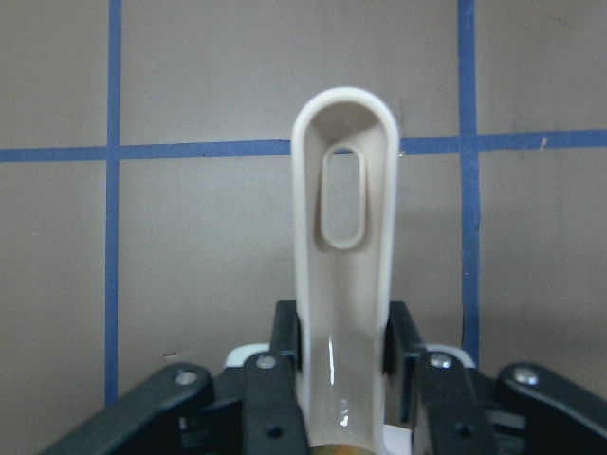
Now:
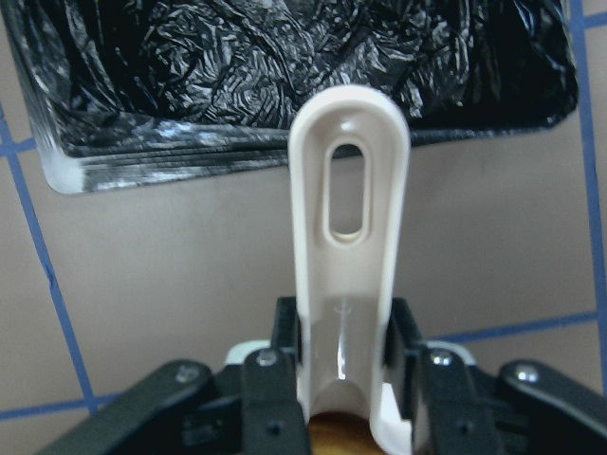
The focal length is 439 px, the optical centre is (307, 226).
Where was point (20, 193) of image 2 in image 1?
out of view
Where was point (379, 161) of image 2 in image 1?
moved
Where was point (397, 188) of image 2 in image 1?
moved
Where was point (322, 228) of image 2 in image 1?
moved
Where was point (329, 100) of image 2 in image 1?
moved
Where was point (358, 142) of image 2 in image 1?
moved
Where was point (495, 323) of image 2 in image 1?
out of view
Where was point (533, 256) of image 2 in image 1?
out of view
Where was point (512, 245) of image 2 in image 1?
out of view
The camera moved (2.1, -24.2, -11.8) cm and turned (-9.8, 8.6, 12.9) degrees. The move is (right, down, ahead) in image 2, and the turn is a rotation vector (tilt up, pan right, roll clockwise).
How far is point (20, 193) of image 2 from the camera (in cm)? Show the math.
Same point in image 1: out of view, so can't triangulate
Depth ≈ 36.7 cm
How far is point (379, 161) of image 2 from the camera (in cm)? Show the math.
Same point in image 1: it moved, so can't triangulate
Depth ≈ 14.1 cm
